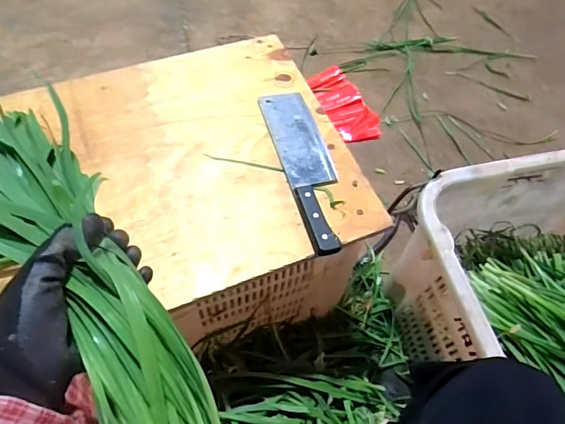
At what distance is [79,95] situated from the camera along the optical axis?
25.46 inches

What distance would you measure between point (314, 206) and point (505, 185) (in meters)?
0.373

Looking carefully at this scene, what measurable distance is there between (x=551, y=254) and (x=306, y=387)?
1.783ft

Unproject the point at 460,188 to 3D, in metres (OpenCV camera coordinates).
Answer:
(0.281, -0.037, 0.676)

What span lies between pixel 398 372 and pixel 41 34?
1361 millimetres

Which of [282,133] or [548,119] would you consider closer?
[282,133]

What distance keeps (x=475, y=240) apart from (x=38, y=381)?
772mm

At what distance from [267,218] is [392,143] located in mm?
697

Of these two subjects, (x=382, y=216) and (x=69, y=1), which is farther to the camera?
(x=69, y=1)

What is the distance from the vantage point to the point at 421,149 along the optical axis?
112.4 cm

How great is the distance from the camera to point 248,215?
54.4 cm

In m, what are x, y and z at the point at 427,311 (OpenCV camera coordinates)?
(0.235, 0.160, 0.691)

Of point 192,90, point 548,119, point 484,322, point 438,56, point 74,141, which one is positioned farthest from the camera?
point 438,56

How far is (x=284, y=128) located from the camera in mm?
620

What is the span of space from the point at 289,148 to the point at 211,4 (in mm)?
1040

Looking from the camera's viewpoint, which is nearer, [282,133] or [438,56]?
[282,133]

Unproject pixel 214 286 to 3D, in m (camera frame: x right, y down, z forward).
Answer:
(-0.079, 0.087, 0.500)

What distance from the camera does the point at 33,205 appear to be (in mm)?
333

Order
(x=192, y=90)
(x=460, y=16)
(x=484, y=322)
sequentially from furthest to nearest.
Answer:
(x=460, y=16), (x=192, y=90), (x=484, y=322)

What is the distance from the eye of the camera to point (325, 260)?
0.628 meters

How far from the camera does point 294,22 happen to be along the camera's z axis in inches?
54.15

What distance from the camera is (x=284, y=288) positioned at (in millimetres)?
646

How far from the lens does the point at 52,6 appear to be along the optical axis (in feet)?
4.429
